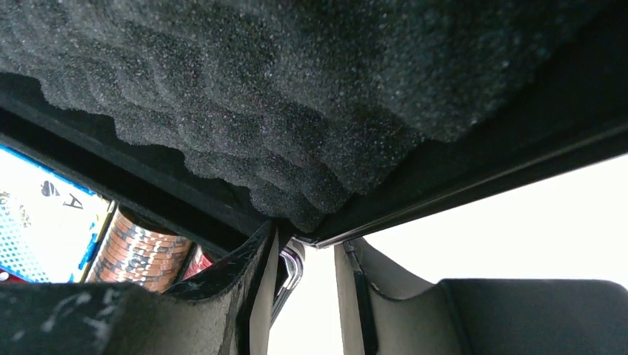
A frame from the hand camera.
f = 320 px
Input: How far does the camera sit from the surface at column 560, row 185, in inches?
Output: Depth: 7 inches.
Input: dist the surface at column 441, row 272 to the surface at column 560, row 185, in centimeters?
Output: My estimate is 8 centimeters.
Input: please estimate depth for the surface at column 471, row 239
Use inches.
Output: The camera is 7 inches from the surface at column 471, row 239.
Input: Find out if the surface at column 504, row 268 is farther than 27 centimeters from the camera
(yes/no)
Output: no
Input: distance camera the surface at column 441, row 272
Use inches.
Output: 8 inches from the camera.
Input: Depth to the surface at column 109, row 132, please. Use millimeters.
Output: Close to 148 millimeters.
